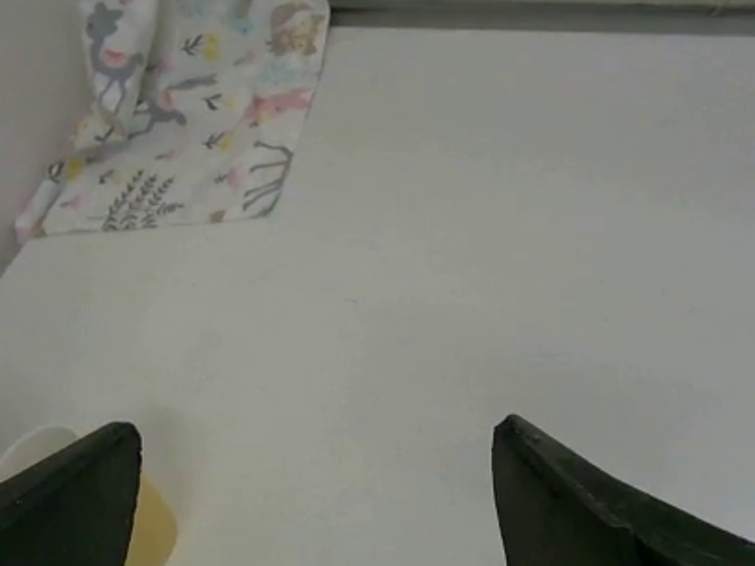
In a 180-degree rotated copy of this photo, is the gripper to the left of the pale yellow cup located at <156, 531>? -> yes
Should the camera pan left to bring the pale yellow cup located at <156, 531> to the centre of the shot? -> yes
